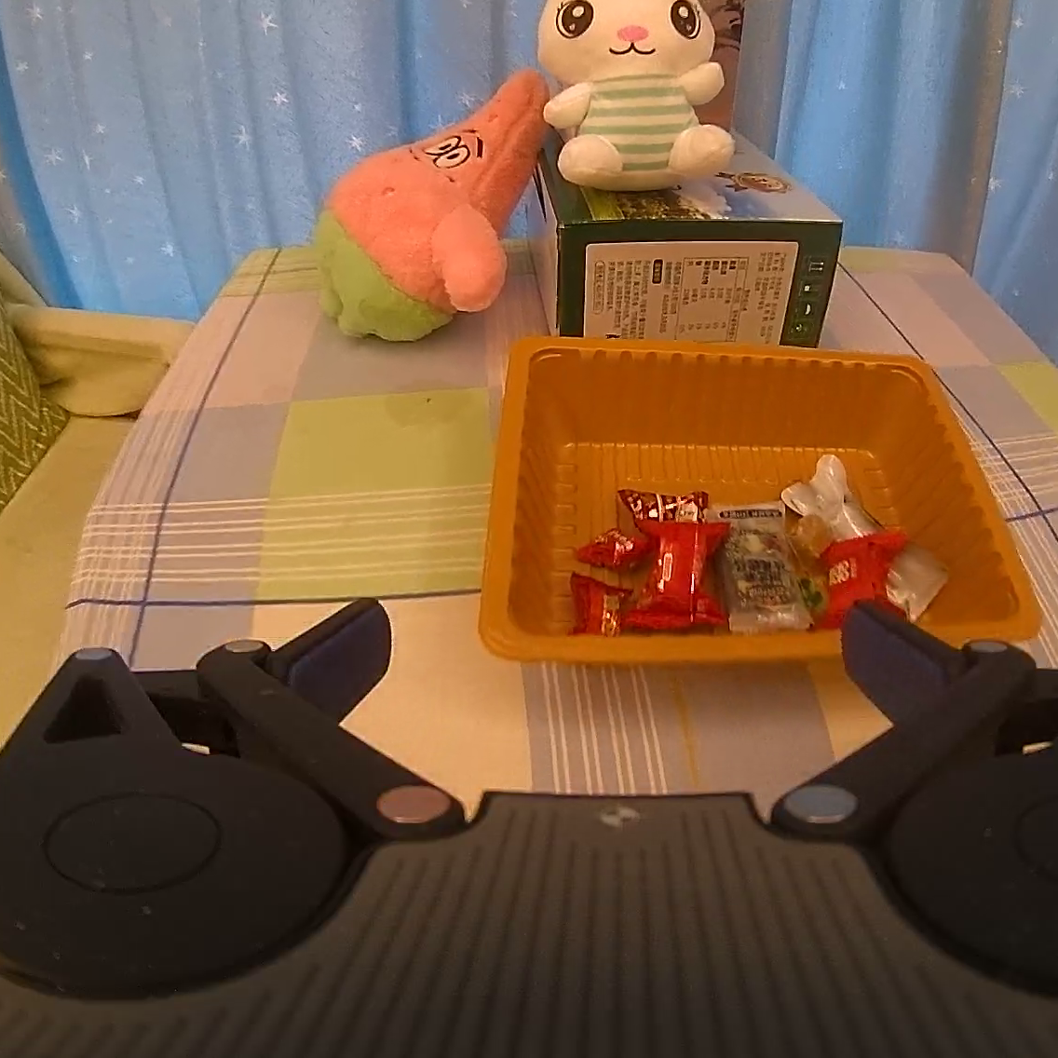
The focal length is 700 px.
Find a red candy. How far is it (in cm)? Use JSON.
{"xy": [613, 551], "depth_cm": 36.5}
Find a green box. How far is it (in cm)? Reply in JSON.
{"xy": [731, 257], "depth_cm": 46.2}
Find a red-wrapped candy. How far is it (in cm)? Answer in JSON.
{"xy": [597, 602], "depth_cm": 34.3}
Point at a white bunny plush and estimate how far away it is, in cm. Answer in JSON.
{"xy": [628, 42], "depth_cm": 39.7}
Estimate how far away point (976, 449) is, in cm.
47.9
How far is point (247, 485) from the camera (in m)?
0.403
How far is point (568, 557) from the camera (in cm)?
38.2
